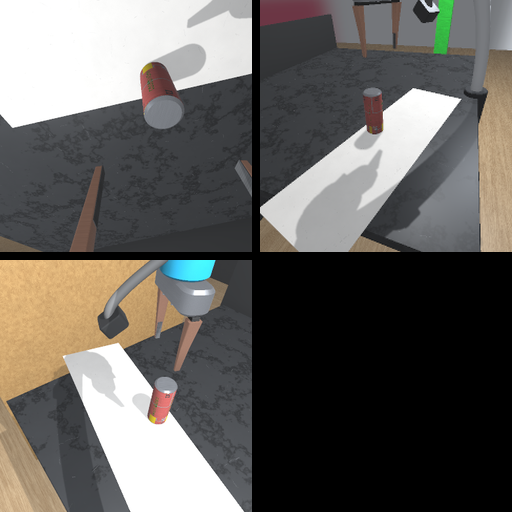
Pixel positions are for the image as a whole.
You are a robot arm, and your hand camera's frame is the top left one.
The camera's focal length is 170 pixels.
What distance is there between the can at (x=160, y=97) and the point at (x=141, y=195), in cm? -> 48.1 cm.
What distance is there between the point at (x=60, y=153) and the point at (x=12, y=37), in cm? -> 28.0 cm.
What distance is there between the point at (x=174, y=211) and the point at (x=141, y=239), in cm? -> 32.1 cm.
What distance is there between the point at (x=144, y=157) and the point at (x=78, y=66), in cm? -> 28.5 cm.
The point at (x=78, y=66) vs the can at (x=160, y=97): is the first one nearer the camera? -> No.
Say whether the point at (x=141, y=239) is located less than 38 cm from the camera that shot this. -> No.
